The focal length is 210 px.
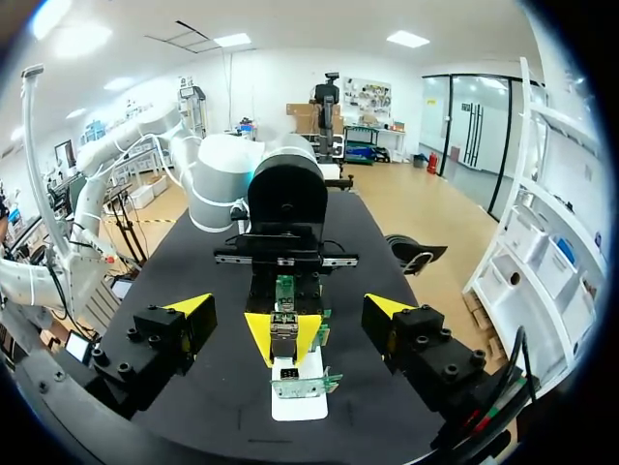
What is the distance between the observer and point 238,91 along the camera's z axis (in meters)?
3.095

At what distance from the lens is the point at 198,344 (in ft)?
0.255

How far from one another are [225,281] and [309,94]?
382.6 cm

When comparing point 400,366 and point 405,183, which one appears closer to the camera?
point 400,366

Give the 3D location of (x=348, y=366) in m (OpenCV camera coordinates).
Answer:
(0.084, 0.226, 0.265)

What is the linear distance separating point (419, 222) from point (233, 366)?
2255 millimetres

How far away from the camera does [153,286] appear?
0.394 m

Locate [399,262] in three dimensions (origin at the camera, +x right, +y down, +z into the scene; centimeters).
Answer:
(50.0, 17.4, 89.3)

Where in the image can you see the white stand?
(298, 403)

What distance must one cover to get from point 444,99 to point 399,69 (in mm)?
1094

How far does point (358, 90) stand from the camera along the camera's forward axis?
3.189 meters

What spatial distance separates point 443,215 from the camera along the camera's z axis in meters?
2.084

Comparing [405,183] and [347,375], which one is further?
[405,183]

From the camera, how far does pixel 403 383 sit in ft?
0.725

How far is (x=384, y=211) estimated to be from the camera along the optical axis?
84.55 inches

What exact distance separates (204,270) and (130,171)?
537.9 cm

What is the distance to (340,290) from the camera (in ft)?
1.332

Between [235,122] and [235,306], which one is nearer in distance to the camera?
[235,306]
